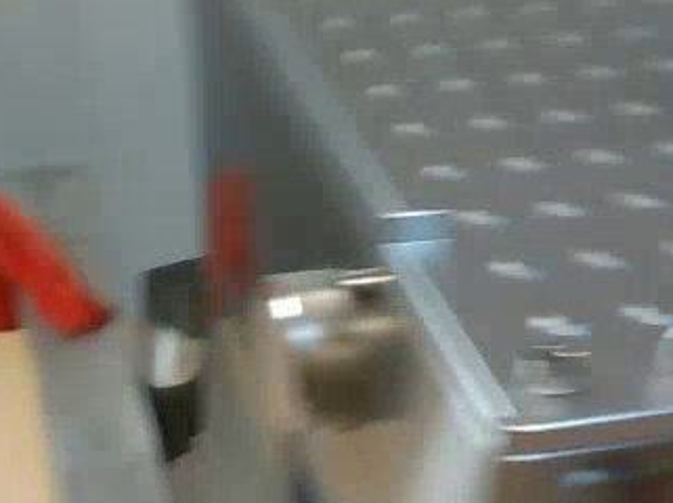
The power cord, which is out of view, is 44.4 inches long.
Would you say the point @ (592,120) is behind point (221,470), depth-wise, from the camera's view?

No

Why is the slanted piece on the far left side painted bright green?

The slanted piece on the far left is actually red, not green.

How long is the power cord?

44.4 inches

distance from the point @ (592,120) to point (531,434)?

4.3 in

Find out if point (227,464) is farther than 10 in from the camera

Yes

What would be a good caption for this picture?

A blurry close-up of shiny metal beside a grey surface dotted with rows of pale marks.

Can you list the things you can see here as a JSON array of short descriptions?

["grey surface with rows of pale marks", "shiny rounded metal object", "metal edge", "red pieces", "pale grey panel", "dark object with a light patch", "tan area"]

